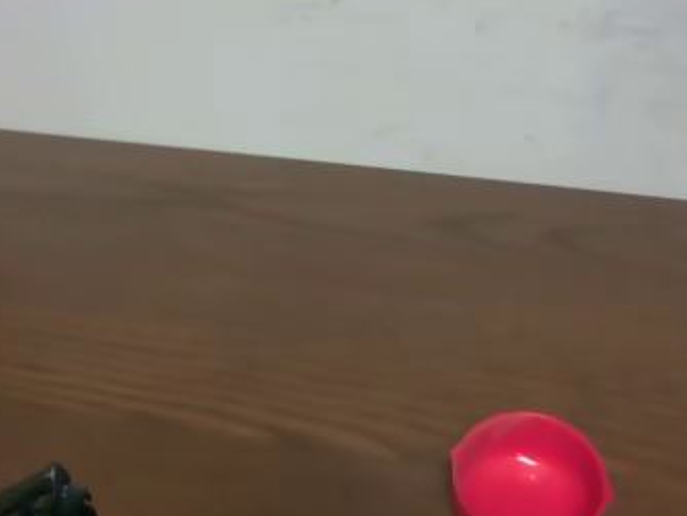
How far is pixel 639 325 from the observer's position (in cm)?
40.6

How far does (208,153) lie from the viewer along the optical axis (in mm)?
641

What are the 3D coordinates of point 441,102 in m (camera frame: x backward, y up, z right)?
(-0.576, 0.134, 0.086)

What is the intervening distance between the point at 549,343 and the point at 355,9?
0.326 m

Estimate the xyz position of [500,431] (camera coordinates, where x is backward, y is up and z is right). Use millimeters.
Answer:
(-301, -81, 73)

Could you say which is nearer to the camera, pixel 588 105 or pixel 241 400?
pixel 241 400

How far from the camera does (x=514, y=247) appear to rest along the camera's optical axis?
49.3cm

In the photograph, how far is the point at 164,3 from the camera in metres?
0.590

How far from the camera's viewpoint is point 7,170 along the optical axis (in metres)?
0.605

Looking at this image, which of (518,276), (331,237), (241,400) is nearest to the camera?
(241,400)

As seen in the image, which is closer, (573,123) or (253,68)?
(573,123)

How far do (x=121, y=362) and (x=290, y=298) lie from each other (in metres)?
0.108

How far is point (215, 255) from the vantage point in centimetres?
47.9

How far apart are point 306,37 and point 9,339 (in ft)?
1.098

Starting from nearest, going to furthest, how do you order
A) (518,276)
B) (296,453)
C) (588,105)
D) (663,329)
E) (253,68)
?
1. (296,453)
2. (663,329)
3. (518,276)
4. (588,105)
5. (253,68)

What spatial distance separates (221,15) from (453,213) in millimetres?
261

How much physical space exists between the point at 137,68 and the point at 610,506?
1.759 feet

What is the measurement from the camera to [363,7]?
0.552 meters

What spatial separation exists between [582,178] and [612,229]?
0.079m

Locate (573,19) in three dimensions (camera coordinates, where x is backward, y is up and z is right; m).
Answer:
(-0.518, 0.191, 0.184)

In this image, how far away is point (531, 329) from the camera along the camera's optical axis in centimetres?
40.3

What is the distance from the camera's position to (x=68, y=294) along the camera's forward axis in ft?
1.432

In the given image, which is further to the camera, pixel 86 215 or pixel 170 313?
pixel 86 215
